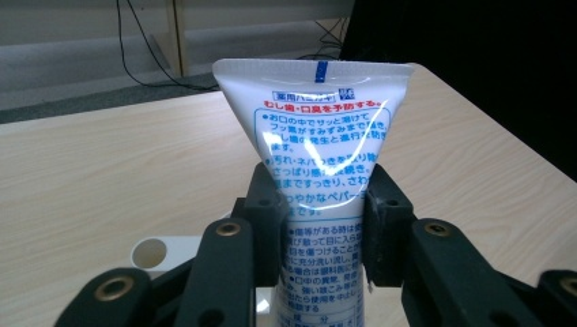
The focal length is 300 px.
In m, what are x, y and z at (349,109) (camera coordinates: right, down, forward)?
(0.018, -0.016, 0.086)

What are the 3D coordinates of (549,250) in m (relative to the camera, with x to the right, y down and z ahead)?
(0.319, 0.105, 0.359)

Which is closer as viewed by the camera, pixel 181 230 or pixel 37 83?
pixel 181 230

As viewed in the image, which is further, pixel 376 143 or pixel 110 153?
pixel 110 153

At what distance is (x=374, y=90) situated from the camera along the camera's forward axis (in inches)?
3.43

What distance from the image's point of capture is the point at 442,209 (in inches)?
14.64

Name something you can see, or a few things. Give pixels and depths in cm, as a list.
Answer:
- tube [320,128]: 8.5 cm
- cup [159,252]: 19.1 cm

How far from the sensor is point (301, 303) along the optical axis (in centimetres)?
8.5

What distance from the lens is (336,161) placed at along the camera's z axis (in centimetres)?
8.5

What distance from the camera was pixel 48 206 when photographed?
0.290m

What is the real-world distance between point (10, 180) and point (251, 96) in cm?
35.0

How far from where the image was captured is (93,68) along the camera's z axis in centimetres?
131.0

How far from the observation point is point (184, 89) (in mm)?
1464

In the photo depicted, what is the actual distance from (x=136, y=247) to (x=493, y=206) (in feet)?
1.379

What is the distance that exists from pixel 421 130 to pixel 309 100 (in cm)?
43.8

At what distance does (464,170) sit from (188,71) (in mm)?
1412

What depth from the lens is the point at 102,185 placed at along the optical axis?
0.314 meters

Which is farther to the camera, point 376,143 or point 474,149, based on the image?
point 474,149
